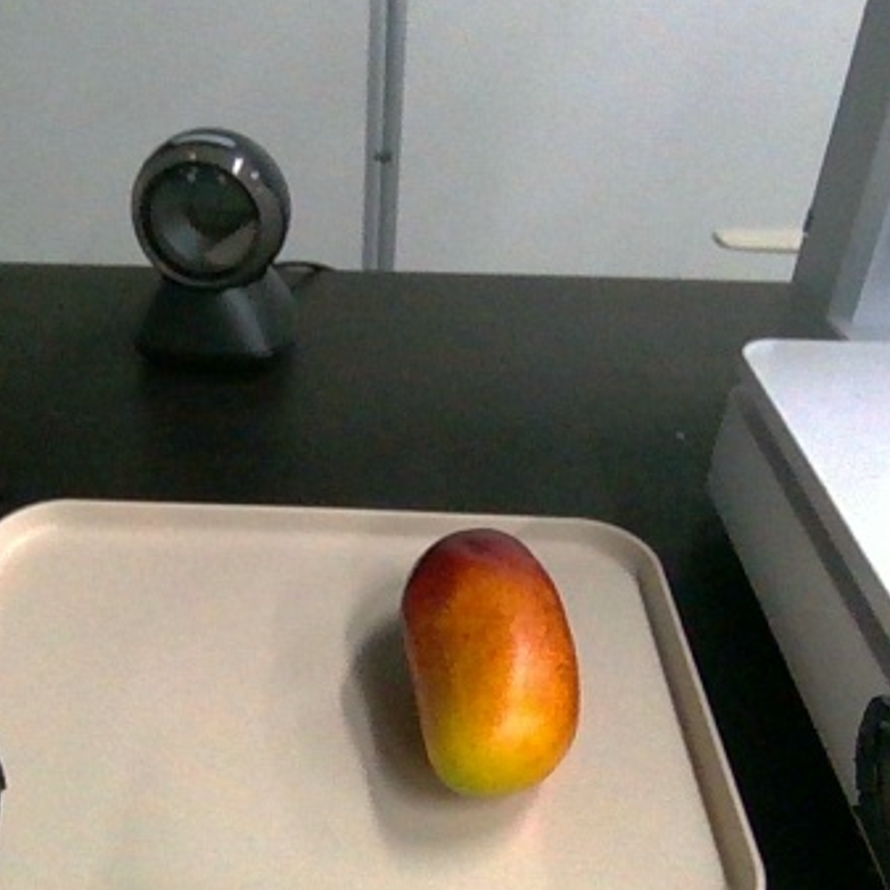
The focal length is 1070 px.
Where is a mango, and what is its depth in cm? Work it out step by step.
Pixel: (487, 629)
Edges: (413, 676), (573, 644)
Span in the image = √((573 - 413)² + (676 - 644)²) = 163 px
Actual span ≈ 5.6 cm
Distance from the camera = focal length · actual span / span in the image = 1070 · 5.6 / 163 = 36.8 cm
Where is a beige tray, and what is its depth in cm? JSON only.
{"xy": [186, 672], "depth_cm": 42.6}
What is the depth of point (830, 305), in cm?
56.5
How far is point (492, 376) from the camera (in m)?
0.638
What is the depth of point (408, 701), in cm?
41.2
